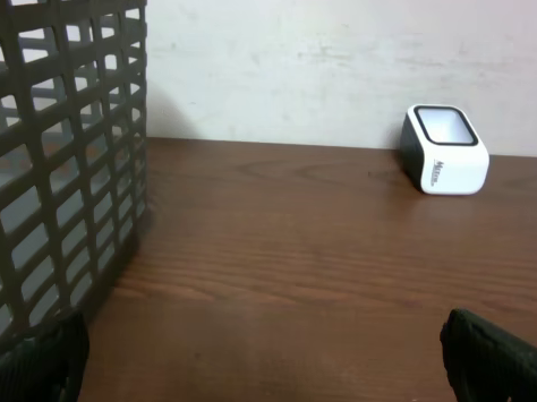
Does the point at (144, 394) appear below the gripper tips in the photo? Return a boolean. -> true
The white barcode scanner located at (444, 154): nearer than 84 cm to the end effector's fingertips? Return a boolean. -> true
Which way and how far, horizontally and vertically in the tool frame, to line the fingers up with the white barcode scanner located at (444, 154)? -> 23.0 cm right, 7.9 cm down
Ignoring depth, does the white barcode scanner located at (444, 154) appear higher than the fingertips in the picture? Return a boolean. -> true
